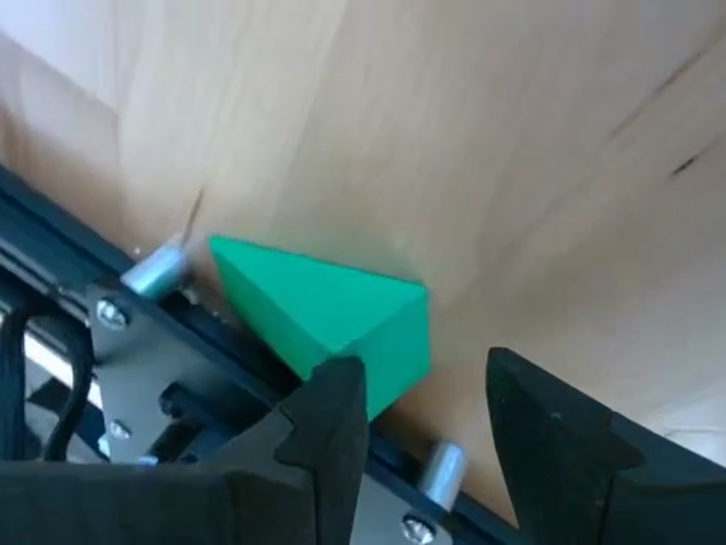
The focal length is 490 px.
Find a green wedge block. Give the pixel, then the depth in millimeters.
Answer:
(330, 317), 109 millimeters

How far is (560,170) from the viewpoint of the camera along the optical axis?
7.9cm

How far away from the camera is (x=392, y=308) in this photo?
10.7 cm

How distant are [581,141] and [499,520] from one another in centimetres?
12.7

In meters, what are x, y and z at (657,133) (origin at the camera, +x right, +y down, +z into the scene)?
(0.043, -0.020, 0.069)

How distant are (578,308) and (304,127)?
2.50 inches

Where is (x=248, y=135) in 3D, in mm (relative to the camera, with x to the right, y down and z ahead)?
(-24, -29, 103)

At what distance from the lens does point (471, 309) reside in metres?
0.106

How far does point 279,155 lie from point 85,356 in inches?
3.80

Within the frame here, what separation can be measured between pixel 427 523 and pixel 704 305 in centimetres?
8.8

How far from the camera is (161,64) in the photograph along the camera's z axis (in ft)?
0.333

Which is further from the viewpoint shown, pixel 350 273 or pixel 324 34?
pixel 350 273

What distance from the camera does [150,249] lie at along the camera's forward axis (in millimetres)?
145

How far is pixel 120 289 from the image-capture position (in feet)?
0.438

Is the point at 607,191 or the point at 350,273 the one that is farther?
the point at 350,273

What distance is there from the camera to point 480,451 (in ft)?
0.445

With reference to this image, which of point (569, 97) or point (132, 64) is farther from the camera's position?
point (132, 64)

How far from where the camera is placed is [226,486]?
0.035m
